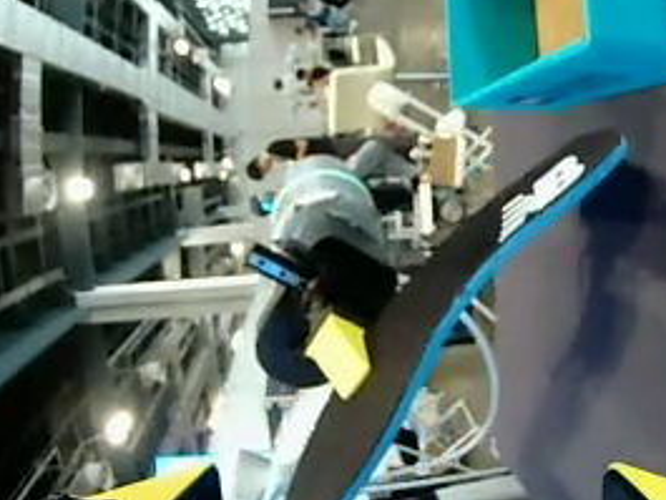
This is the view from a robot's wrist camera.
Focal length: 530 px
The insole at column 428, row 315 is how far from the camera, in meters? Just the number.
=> 0.22
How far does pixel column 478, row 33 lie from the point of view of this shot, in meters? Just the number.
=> 0.68
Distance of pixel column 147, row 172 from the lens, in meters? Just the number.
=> 7.64
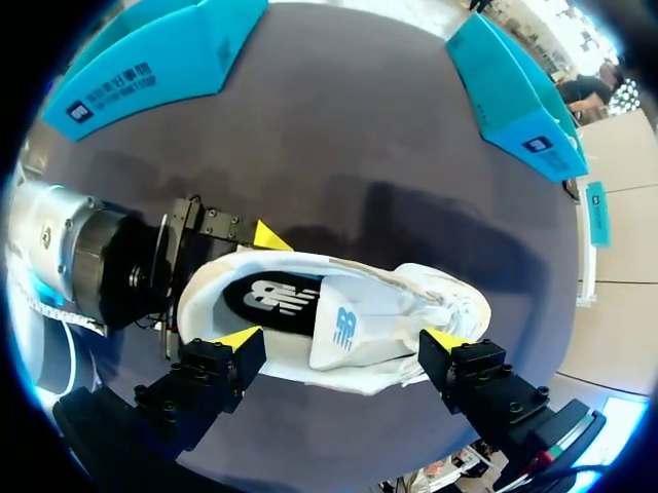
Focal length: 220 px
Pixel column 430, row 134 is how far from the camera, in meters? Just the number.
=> 0.25
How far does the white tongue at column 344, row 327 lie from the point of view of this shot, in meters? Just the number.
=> 0.13
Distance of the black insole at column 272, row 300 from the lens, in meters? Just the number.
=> 0.16
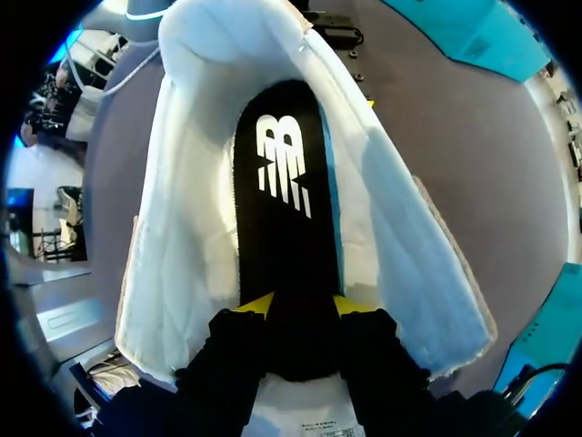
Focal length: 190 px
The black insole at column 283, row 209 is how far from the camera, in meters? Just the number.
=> 0.10
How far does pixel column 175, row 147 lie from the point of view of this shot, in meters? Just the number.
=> 0.07
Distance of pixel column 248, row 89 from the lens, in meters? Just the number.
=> 0.09
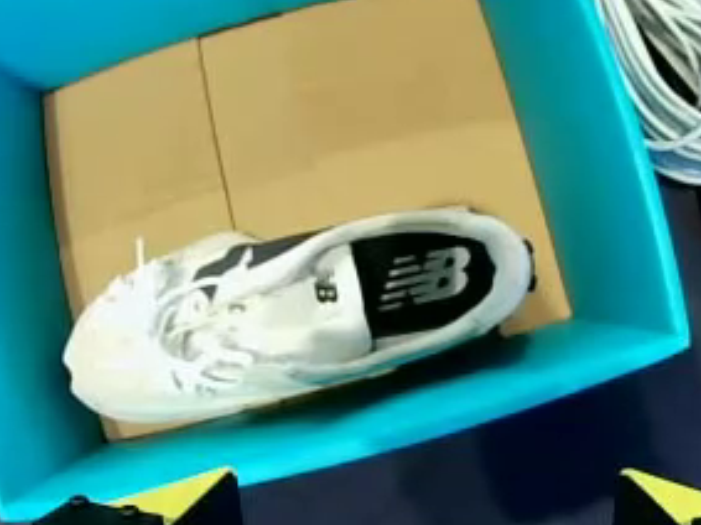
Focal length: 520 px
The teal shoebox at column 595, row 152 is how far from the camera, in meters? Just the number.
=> 0.25
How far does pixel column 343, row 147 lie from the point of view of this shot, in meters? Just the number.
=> 0.35
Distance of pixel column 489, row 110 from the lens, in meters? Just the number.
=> 0.35
